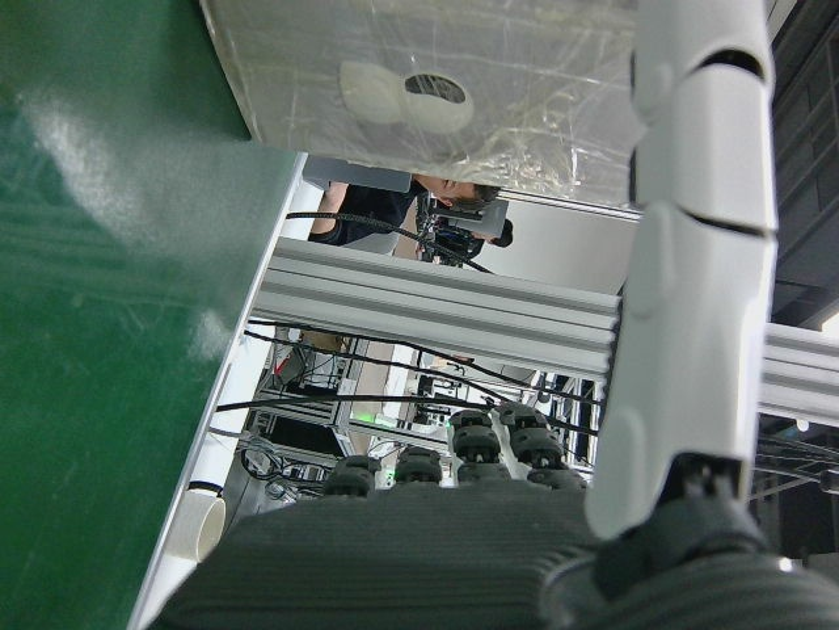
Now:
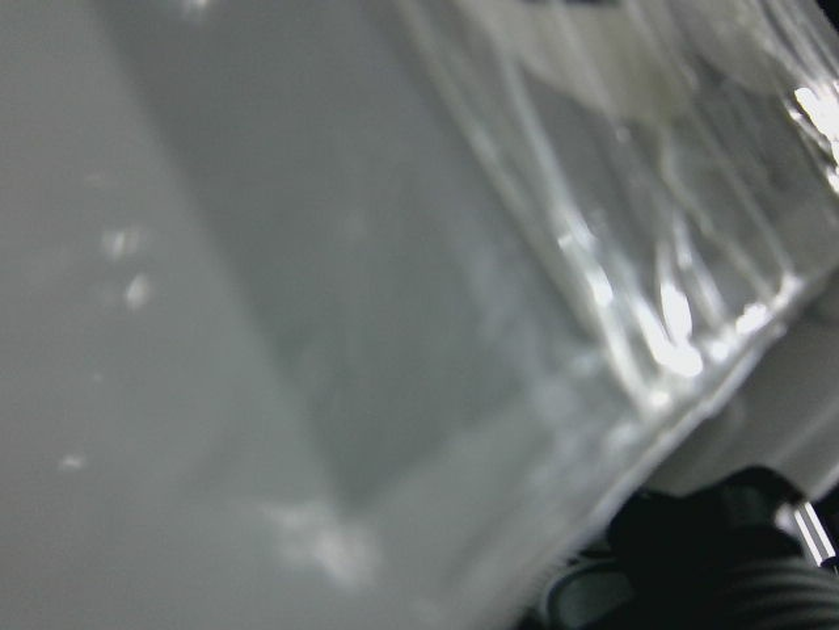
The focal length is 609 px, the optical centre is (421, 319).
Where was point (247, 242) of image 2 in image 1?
out of view
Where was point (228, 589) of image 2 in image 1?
out of view
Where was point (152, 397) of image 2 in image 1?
out of view
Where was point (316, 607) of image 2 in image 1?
out of view
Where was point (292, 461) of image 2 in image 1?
out of view
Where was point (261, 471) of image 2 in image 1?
out of view
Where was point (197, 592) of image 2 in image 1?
out of view
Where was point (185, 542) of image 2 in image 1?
out of view
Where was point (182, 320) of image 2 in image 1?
out of view
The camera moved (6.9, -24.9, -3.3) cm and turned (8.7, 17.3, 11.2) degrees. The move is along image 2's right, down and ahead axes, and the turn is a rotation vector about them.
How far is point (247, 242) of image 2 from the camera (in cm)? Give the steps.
In image 1: out of view, so can't triangulate
Depth by eye ≈ 15.4 cm
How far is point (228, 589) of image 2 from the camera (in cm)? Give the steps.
In image 1: out of view, so can't triangulate
Depth by eye ≈ 13.2 cm
